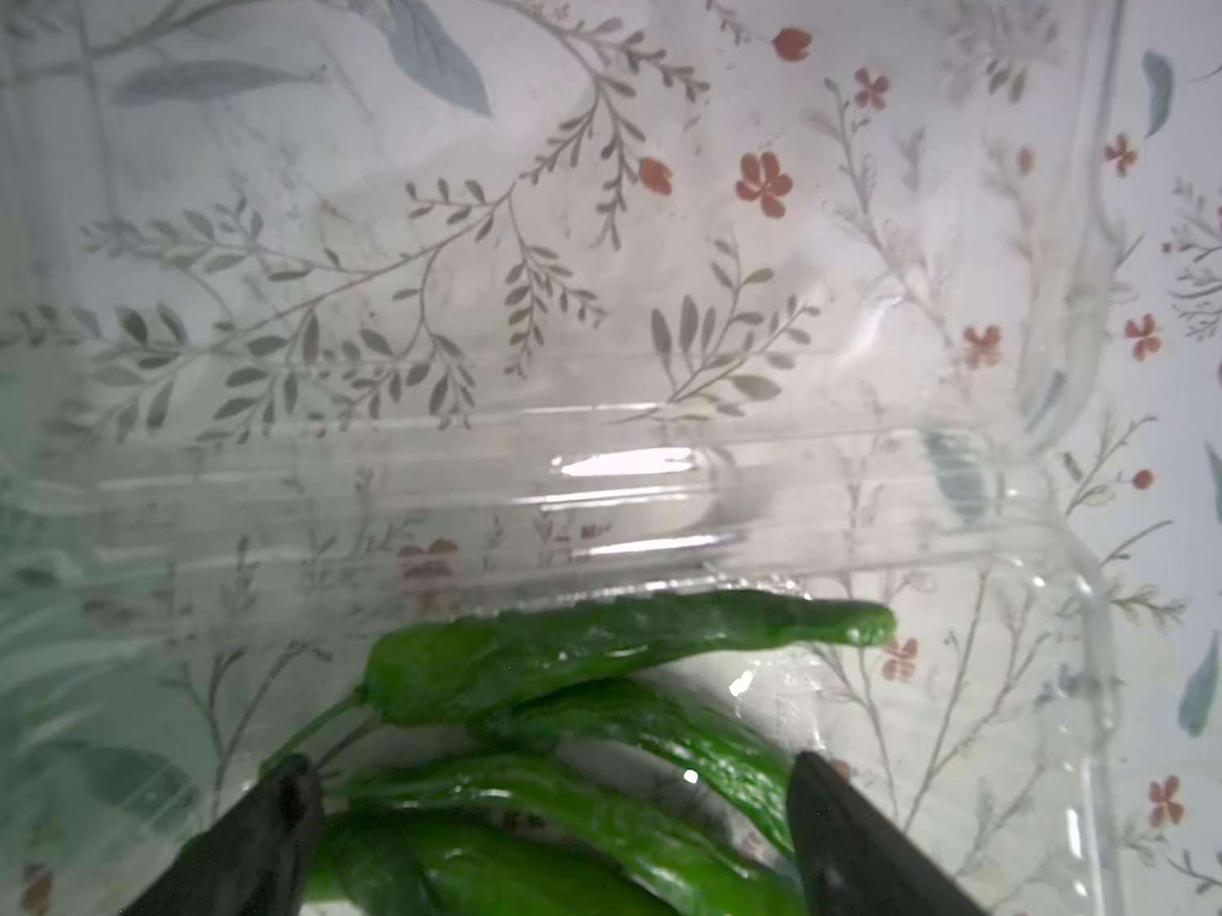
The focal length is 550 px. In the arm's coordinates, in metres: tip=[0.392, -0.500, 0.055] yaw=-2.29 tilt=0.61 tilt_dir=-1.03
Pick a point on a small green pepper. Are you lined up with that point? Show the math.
Small green pepper: at (616, 709)
Spot straight below the gripper: (522, 726)
Error right in the image ~ 0.021 m
Error up in the image ~ 0.003 m
Image right, in the arm's axes = (cos(yaw), sin(yaw)) = (cos(-2.29), sin(-2.29)) = (-0.659, -0.752)
Image up, in the arm's axes = (-sin(yaw), cos(yaw)) = (0.752, -0.659)
Move = error right * image right + error up * image up = 0.021 * (-0.659, -0.752) + 0.003 * (0.752, -0.659) = (-0.012, -0.018) m
New position = tip + move = (0.392, -0.500) + (-0.012, -0.018) = (0.380, -0.518) m
Distance to move = sqrt((-0.012)**2 + (-0.018)**2) = 0.022 m
Lined up (within 0.02 m)? 0.022 >= 0.02, so no
